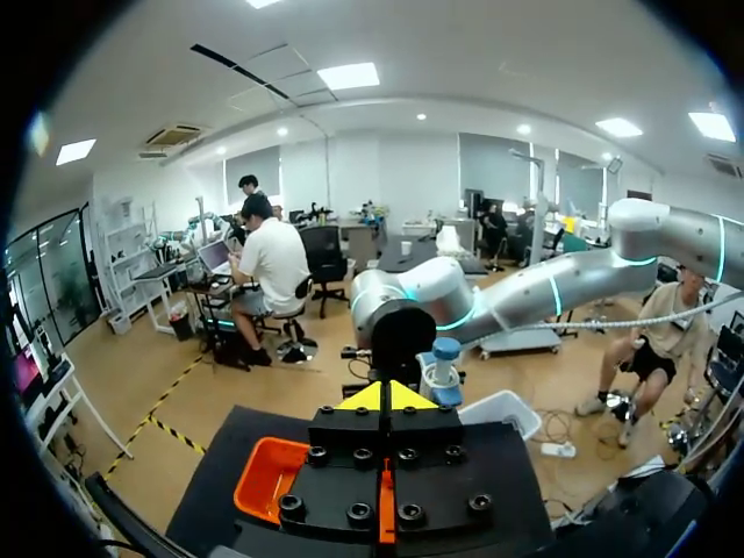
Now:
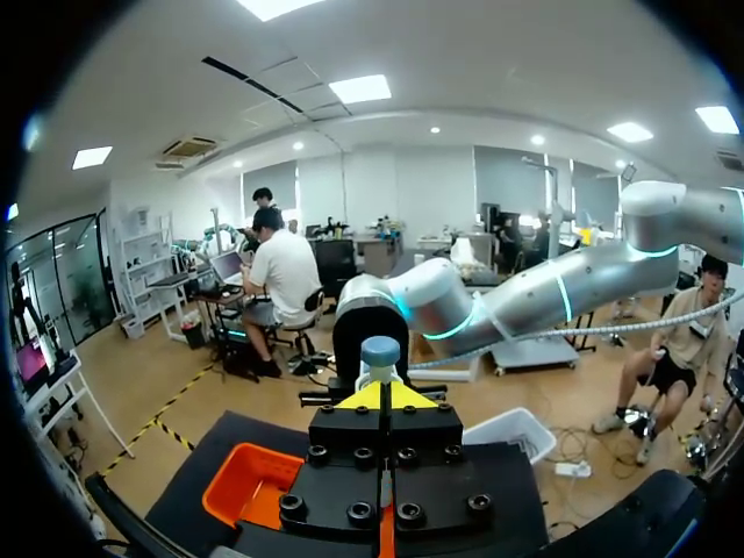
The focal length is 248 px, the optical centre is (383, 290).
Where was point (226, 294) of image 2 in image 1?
[215, 285]
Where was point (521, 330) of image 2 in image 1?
[517, 323]
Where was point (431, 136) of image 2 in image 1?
[417, 123]
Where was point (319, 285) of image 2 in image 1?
[307, 272]
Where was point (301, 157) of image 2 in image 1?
[285, 142]
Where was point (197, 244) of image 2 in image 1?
[182, 235]
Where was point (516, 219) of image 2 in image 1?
[500, 205]
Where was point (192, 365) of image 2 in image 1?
[181, 357]
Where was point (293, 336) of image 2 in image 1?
[281, 323]
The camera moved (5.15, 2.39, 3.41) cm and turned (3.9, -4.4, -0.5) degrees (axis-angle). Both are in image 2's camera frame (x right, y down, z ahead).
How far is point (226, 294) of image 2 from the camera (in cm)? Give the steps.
Same point in image 1: (215, 285)
Lens distortion: too large to triangulate
Depth by eye: about 149.9 cm
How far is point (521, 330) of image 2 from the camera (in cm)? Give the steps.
Same point in image 1: (517, 323)
Lens distortion: too large to triangulate
Depth by eye: about 31.8 cm
